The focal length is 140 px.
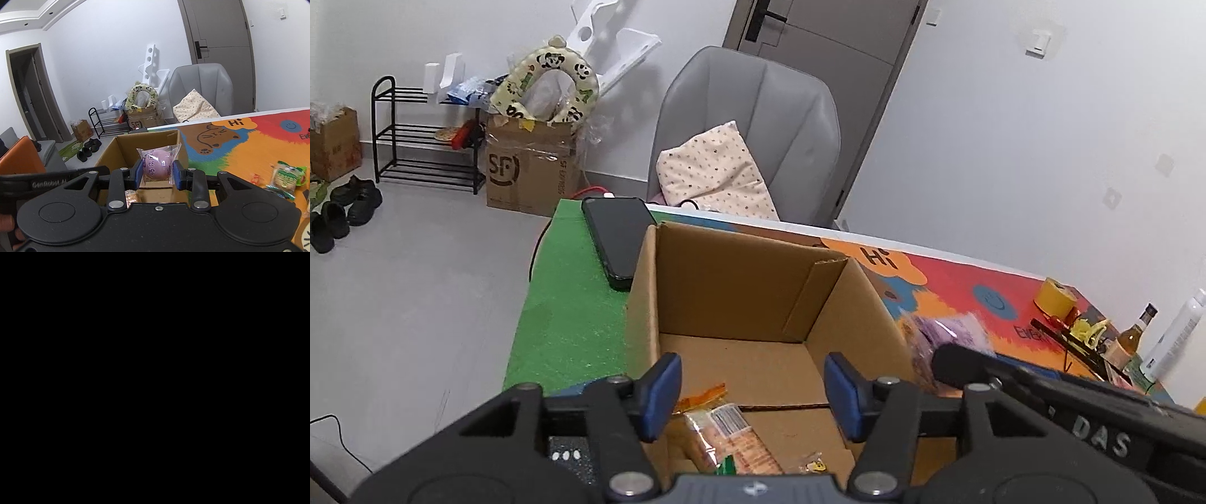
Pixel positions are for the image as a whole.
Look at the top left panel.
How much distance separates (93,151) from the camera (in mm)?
1976

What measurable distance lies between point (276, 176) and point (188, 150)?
0.26 meters

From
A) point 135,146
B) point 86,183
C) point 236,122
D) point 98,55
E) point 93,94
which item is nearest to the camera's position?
point 86,183

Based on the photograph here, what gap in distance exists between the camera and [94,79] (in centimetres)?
204.6

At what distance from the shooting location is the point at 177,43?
1.65m

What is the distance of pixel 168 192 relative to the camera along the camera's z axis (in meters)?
0.28

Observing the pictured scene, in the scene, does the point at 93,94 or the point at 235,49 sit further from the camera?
the point at 93,94

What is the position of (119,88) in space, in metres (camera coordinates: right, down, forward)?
(-0.582, -0.596, 2.052)

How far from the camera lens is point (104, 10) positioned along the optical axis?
1.49 meters

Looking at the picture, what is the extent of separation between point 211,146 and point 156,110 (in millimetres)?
1455

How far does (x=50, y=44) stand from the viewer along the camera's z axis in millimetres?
1784

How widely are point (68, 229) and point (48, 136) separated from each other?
11.448 feet

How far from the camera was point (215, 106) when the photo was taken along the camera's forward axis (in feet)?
3.37

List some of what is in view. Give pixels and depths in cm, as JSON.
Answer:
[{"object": "pink bun", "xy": [156, 164], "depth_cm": 13.7}]

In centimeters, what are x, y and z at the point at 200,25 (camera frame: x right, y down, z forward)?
(54.5, -131.3, 146.4)

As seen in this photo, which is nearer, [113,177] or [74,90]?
[113,177]

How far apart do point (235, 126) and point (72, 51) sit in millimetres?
2528

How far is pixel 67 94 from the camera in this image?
2246 millimetres
